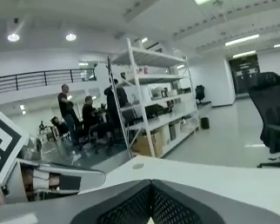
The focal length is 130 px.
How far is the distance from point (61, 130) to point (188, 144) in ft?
15.642

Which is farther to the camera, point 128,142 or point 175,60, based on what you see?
point 175,60

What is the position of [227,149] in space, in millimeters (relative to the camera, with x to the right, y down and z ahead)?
(1395, 604, 1774)

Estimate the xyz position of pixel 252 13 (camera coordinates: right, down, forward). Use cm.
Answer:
(252.0, -236.9, 198.0)

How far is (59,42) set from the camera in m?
5.386

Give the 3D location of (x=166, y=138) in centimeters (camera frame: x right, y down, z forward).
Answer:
(44.5, 44.9, 214.6)

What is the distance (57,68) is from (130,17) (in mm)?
5971

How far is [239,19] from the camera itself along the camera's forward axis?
8.448 ft

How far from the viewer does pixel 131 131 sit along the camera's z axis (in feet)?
7.307

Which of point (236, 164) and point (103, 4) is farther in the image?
point (103, 4)

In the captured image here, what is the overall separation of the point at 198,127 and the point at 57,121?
516.1cm

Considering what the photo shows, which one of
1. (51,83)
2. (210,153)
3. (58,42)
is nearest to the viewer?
(210,153)

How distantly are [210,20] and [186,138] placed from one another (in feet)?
10.256

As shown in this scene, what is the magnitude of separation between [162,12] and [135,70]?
179.3cm

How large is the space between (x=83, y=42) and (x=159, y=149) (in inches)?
264.03

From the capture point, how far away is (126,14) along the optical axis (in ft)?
7.476

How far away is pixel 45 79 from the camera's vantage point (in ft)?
19.623

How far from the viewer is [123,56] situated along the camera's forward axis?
6.351ft

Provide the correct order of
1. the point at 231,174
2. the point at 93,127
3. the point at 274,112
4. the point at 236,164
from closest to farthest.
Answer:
the point at 231,174, the point at 274,112, the point at 236,164, the point at 93,127

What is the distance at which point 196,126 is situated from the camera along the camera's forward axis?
287.7cm

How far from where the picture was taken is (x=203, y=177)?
1.167 ft

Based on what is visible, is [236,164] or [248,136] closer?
[236,164]

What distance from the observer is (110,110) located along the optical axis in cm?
227.1
